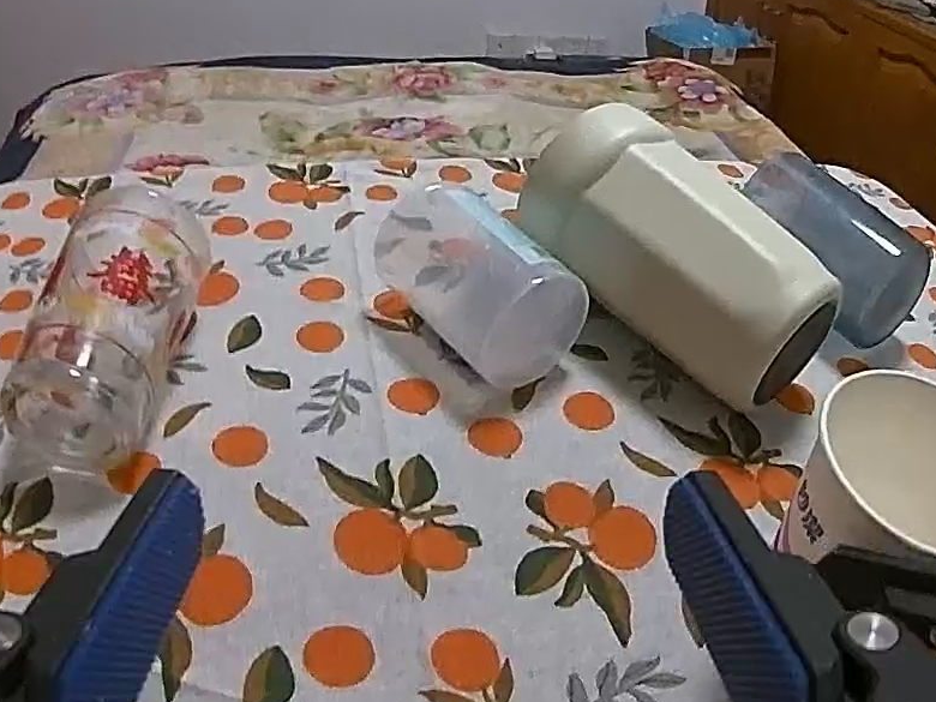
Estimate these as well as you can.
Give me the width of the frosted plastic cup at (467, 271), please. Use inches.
Approximately 2.0 inches.

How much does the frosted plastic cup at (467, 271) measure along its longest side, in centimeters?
That's around 9.4 centimeters.

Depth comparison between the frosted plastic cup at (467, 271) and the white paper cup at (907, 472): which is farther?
The farther one is the frosted plastic cup.

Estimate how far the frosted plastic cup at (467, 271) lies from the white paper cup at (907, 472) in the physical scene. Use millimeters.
That's roughly 176 millimeters.

